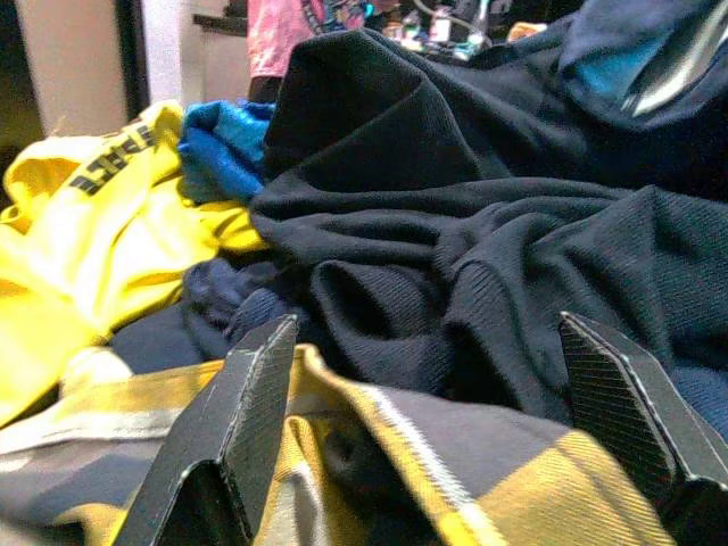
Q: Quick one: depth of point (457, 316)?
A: ~108 mm
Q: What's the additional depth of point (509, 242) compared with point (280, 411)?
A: ~33 mm
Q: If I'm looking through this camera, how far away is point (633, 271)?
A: ~122 mm
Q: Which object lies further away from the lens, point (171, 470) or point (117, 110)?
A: point (117, 110)
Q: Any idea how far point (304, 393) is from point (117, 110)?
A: ~1004 mm
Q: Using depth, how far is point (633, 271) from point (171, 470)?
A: ~116 mm
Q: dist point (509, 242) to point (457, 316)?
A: ~31 mm
